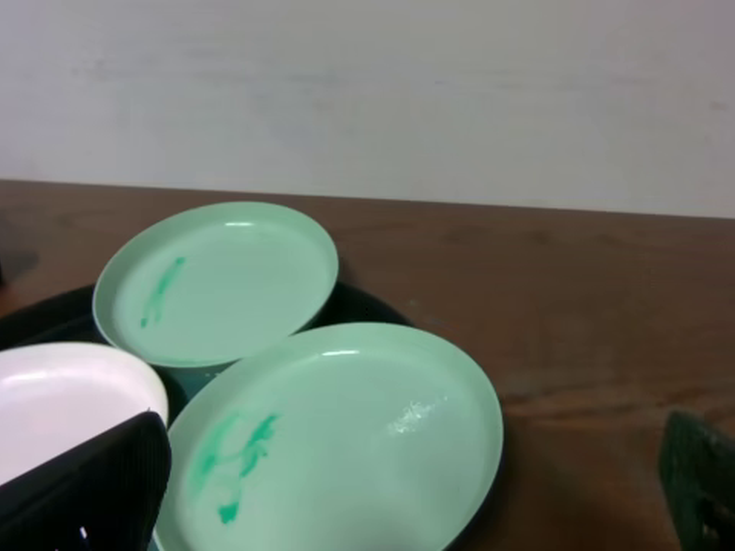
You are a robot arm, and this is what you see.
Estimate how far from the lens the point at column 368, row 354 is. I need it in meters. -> Its depth is about 0.338 meters.
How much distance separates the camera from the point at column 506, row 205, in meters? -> 0.600 meters from the camera.
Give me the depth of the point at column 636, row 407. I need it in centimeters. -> Its depth is about 31.5 centimeters.
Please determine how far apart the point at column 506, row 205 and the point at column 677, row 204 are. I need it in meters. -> It comes to 0.203 meters.
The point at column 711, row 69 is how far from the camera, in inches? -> I'd estimate 19.2 inches.
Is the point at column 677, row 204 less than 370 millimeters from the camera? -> No
